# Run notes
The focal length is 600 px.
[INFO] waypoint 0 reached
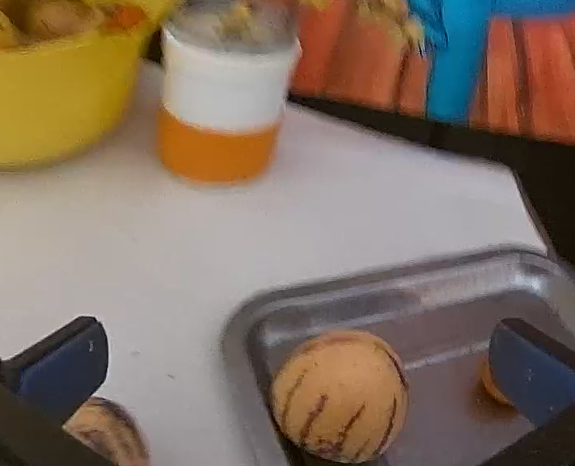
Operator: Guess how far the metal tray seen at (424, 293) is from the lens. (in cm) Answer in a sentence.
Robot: The distance between the camera and the metal tray seen at (424, 293) comes out to 30.4 centimetres.
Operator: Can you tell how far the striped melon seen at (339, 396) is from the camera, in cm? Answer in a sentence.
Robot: Seen from the camera, the striped melon seen at (339, 396) lies at a depth of 20.7 centimetres.
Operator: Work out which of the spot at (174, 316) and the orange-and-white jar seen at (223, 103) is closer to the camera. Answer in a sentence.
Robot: Of the spot at (174, 316) and the orange-and-white jar seen at (223, 103), the one in front from the camera's view is the spot at (174, 316).
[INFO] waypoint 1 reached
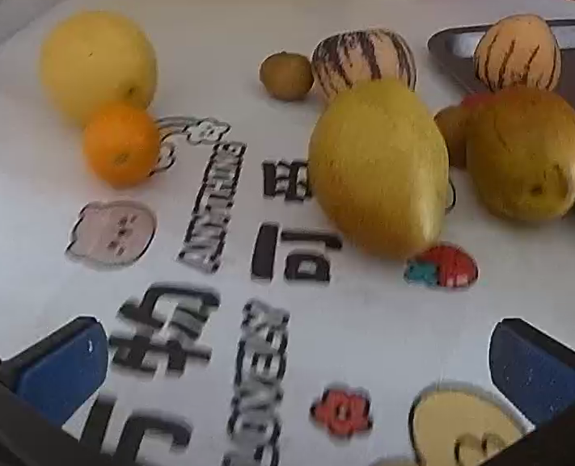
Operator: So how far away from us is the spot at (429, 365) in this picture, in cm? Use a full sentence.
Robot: The distance between the camera and the spot at (429, 365) comes out to 18.5 centimetres.
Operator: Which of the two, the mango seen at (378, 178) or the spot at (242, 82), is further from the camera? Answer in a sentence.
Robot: Between the mango seen at (378, 178) and the spot at (242, 82), the more distant from the lens is the spot at (242, 82).
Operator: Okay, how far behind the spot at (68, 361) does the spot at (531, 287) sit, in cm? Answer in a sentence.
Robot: Subtracting the depth of the spot at (68, 361) from that of the spot at (531, 287) gives 10.0 centimetres.
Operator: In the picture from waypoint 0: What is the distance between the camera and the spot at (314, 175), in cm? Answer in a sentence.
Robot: The z-distance from the camera to the spot at (314, 175) is 40.6 centimetres.
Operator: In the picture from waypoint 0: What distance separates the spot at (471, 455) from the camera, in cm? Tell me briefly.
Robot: The camera depth at the spot at (471, 455) is 23.6 centimetres.
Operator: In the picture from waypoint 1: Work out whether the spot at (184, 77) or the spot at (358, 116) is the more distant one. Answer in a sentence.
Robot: Comparing the spot at (358, 116) and the spot at (184, 77), the more distant object is the spot at (184, 77).
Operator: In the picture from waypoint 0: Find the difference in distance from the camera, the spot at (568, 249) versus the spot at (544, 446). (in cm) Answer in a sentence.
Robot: Measured from the camera, the spot at (568, 249) sits behind the spot at (544, 446) by 82.1 centimetres.
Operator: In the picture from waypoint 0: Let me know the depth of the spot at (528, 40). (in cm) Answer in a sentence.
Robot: The spot at (528, 40) lies at roughly 68.0 centimetres from the camera.
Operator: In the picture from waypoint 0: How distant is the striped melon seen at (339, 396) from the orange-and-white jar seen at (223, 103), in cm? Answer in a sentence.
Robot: The segment joining the orange-and-white jar seen at (223, 103) and the striped melon seen at (339, 396) has a length of 19.0 centimetres.
